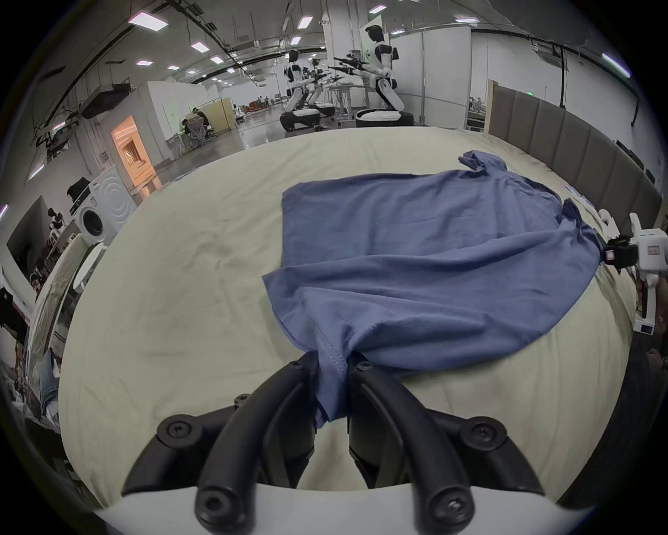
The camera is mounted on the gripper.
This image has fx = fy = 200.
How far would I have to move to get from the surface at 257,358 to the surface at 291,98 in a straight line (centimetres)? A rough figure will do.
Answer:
about 401 centimetres
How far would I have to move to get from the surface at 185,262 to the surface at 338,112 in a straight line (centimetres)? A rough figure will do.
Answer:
about 518 centimetres
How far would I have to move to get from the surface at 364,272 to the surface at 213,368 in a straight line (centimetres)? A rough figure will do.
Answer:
about 17 centimetres
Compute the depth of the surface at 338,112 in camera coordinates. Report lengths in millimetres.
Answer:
about 3814 millimetres
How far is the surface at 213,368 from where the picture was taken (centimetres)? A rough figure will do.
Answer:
about 15 centimetres
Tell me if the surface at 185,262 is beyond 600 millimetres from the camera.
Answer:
no
